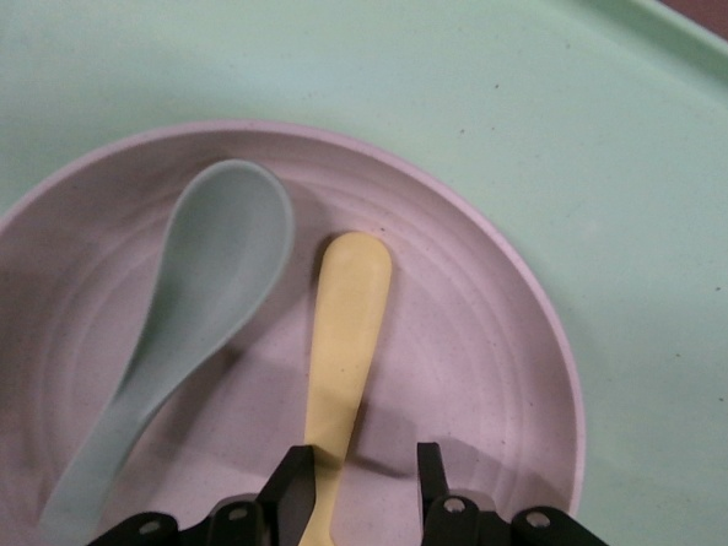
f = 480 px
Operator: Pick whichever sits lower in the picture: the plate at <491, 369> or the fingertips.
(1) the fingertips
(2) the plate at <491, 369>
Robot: (1) the fingertips
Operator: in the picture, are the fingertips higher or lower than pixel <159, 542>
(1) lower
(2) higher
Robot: (2) higher
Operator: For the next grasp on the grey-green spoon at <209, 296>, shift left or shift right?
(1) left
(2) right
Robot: (1) left
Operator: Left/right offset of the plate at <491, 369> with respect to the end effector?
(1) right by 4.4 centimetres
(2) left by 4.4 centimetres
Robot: (1) right by 4.4 centimetres
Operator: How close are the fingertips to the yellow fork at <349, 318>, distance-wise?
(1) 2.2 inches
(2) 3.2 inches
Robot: (1) 2.2 inches
